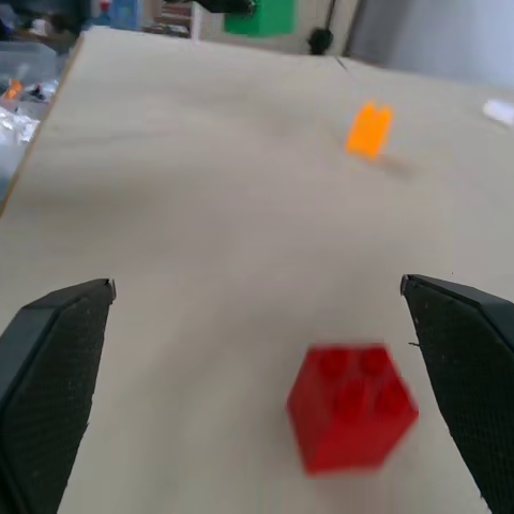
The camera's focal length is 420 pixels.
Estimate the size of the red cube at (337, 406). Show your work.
Real span ≈ 4.9 cm
Endpoints: (288, 411), (411, 400)
Span in pixels = √((411 - 288)² + (411 - 400)²) = 123 px
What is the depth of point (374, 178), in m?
0.375
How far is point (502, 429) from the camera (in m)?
0.067
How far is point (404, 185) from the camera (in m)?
0.374
